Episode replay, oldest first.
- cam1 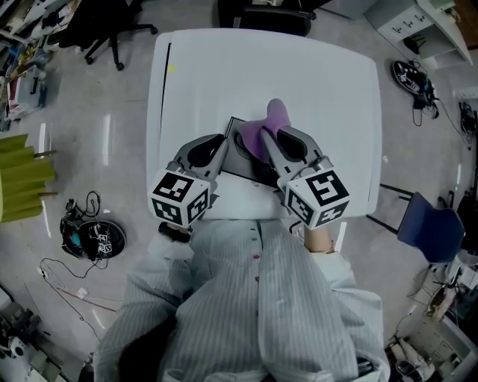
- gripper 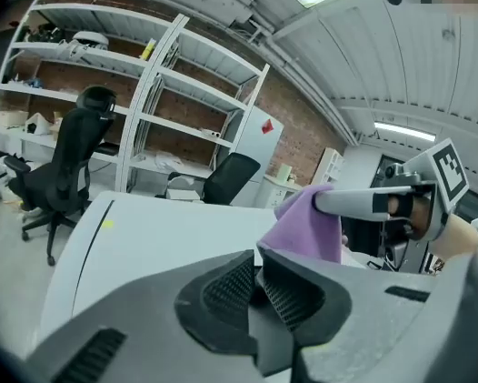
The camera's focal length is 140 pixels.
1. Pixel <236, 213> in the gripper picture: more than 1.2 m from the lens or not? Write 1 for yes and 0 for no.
0
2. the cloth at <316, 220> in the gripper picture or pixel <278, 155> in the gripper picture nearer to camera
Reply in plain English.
The cloth at <316, 220> in the gripper picture, I think.
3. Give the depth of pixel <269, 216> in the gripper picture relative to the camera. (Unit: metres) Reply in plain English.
About 0.62 m.
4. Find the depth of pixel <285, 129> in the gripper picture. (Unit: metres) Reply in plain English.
The depth is 2.37 m.
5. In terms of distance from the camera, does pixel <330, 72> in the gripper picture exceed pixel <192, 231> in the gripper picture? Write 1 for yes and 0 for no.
1
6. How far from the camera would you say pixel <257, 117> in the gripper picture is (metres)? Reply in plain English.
1.41 m, roughly.
